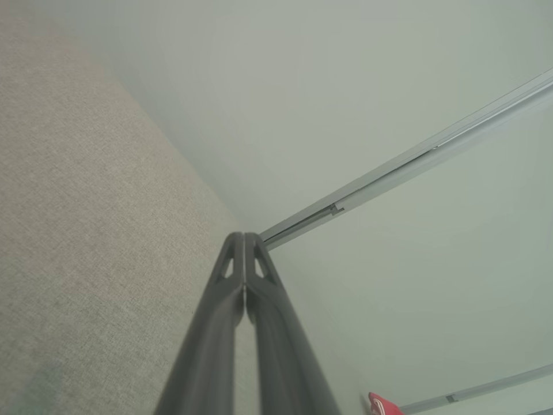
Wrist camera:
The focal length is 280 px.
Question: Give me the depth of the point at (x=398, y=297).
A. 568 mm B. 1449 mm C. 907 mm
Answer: C.

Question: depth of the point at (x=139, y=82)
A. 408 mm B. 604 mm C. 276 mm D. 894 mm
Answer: B.

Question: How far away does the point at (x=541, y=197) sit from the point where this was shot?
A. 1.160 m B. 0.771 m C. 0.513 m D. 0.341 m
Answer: B.

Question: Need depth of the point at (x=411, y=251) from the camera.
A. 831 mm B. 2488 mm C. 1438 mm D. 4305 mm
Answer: A.

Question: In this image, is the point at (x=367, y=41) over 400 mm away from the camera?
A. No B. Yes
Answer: B.

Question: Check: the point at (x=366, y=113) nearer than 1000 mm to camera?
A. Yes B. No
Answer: A.

